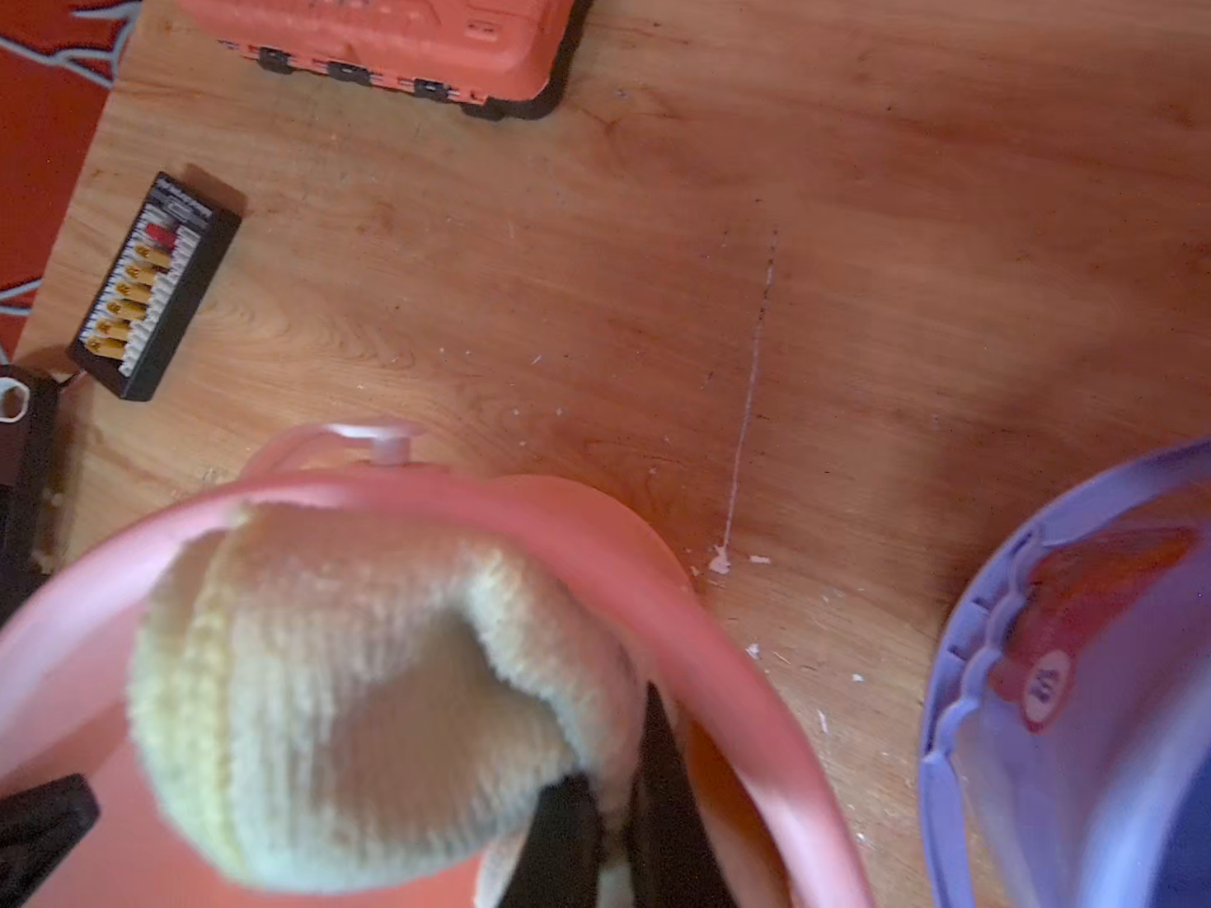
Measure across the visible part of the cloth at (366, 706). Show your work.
Physical size ≈ 6.5 cm
Endpoints: (129, 682), (639, 734)
Apparent size = √((639 − 129)² + (734 − 682)²) = 513 px
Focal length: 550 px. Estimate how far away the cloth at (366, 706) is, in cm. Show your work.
Distance from the camera = focal length × physical size / apparent size = 550 × 6.5 / 513 = 7.0 cm
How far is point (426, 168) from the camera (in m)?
0.372
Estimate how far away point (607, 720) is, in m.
0.075
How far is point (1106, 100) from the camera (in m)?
0.277
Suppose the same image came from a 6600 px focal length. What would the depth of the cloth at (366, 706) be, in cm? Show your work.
Distance from the camera = focal length × physical size / apparent size = 6600 × 6.5 / 513 = 83.6 cm
